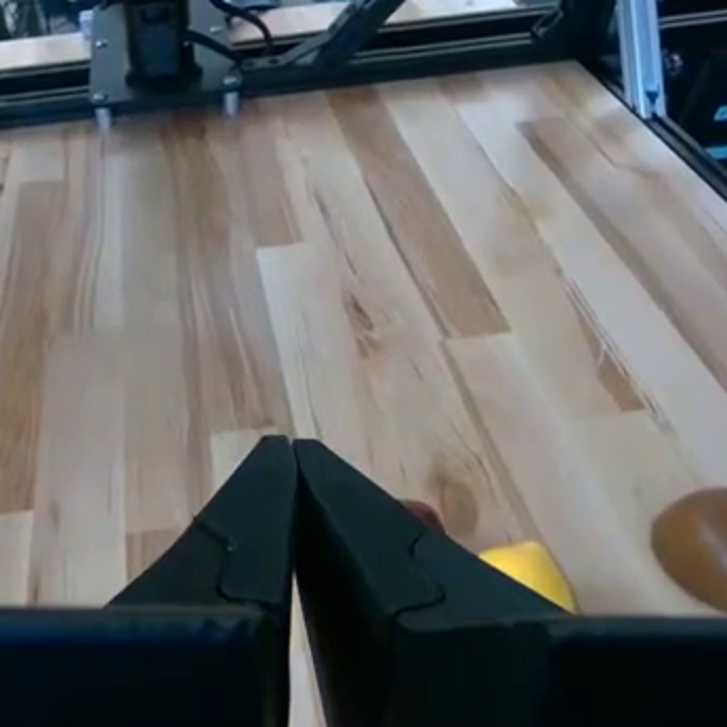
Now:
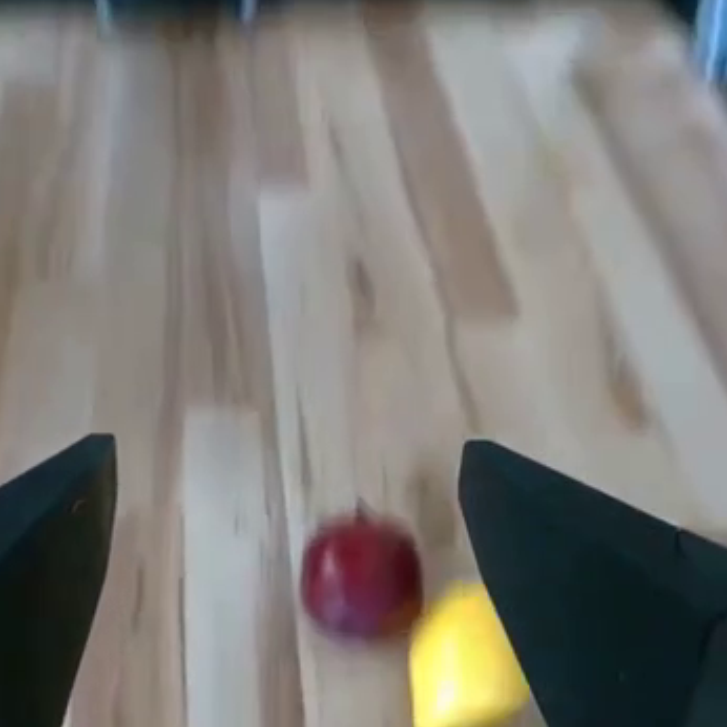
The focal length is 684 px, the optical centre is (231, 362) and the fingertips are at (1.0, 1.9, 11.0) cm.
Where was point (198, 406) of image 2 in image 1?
[222, 431]
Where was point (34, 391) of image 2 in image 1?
[69, 433]
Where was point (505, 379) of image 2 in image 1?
[503, 381]
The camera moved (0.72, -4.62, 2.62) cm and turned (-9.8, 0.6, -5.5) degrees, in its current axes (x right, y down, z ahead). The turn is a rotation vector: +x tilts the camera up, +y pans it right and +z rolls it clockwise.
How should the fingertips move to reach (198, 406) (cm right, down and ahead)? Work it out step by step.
Same point in image 1: (222, 431)
Lens distortion: small
With the camera's turn undone = (222, 431) rotated by (9.8, -0.6, 5.5) degrees = (214, 312)
Parallax in y = 312 - 406 = -94 px
Pixels from centre = 312 - 362 = -50 px
Depth = (focal length × move down - pixels from centre × move ahead) / parallax = (684 × (-4.62) - (-50) × 2.62) / (-94) = (-3160.08 - (-131)) / (-94) = -3029.08 / (-94) = 32.2 cm
Right of the camera = (x - centre x) × depth / focal length = (198 - 231) × 32.2 / 684 = -1.6 cm
Down from the camera = (y - centre y) × depth / focal length = (406 - 362) × 32.2 / 684 = 2.1 cm
Offset = (right, down, depth) - fingertips = (-1.6, 2.1, 32.2) - (1.0, 1.9, 11.0) = (-2.6, 0.2, 21.2) cm
Between the fingers? no
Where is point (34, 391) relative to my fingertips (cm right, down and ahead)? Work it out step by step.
Same point in image 1: (69, 433)
Lens distortion: small
With the camera's turn undone = (69, 433) rotated by (9.8, -0.6, 5.5) degrees = (61, 300)
Parallax in y = 300 - 391 = -91 px
Pixels from centre = 300 - 362 = -62 px
Depth = (focal length × move down - pixels from centre × move ahead) / parallax = (684 × (-4.62) - (-62) × 2.62) / (-91) = (-3160.08 - (-162.44)) / (-91) = -2997.64 / (-91) = 32.9 cm
Right of the camera = (x - centre x) × depth / focal length = (34 - 231) × 32.9 / 684 = -9.5 cm
Down from the camera = (y - centre y) × depth / focal length = (391 - 362) × 32.9 / 684 = 1.4 cm
Offset = (right, down, depth) - fingertips = (-9.5, 1.4, 32.9) - (1.0, 1.9, 11.0) = (-10.5, -0.5, 21.9) cm
Between the fingers? no
